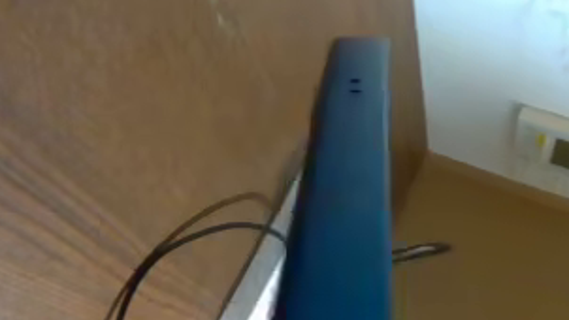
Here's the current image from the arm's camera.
> More than 20 cm between the camera and the phone located at (345, 226)?
Options: Yes | No
No
> The surface at (441, 213) — depth?
Options: 98 cm | 155 cm
98 cm
> Is the surface at (159, 191) nearer to the camera than the surface at (323, 209), or the other way round?
Options: the surface at (159, 191) | the surface at (323, 209)
the surface at (323, 209)
> What's the camera's distance to the surface at (238, 140)?
Options: 46 cm | 78 cm | 27 cm
46 cm
